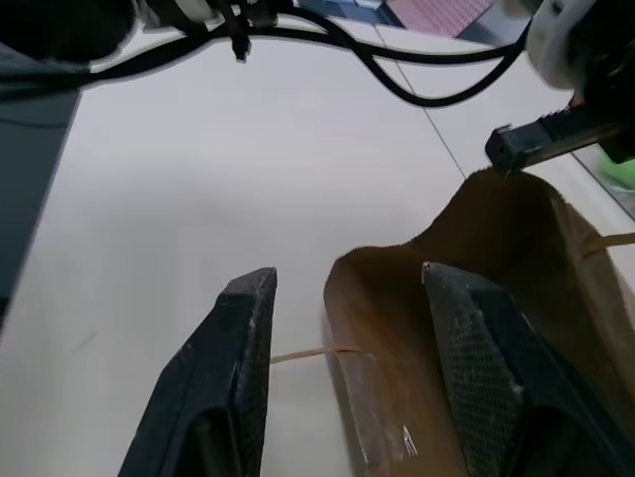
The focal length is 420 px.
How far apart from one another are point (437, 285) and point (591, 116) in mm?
110

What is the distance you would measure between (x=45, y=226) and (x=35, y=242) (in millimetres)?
14

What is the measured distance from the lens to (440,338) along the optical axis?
3.67 inches

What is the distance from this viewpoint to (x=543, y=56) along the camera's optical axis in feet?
0.521

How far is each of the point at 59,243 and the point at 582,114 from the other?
0.298 meters

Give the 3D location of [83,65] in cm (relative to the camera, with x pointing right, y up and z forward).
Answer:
(-10.3, 7.6, 17.8)

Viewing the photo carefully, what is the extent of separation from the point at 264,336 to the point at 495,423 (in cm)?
4.0

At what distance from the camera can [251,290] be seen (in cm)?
7.8

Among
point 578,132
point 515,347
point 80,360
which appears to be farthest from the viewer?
point 80,360

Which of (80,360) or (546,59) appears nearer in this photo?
(546,59)

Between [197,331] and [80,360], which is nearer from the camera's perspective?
[197,331]

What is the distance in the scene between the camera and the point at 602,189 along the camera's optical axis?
0.530 metres

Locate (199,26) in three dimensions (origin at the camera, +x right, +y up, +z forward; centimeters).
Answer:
(-5.1, 9.0, 17.5)

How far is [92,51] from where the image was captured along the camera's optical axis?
170 millimetres

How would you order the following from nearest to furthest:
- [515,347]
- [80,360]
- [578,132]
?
1. [515,347]
2. [578,132]
3. [80,360]

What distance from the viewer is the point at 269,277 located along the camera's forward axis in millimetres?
88

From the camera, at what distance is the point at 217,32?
179 mm

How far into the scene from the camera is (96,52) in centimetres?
17.1

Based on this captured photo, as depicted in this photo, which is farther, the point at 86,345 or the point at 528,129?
the point at 86,345

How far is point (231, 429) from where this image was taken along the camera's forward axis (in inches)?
2.36

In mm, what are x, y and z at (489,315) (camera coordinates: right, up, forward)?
(29, -13, 70)

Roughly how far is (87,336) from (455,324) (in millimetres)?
231
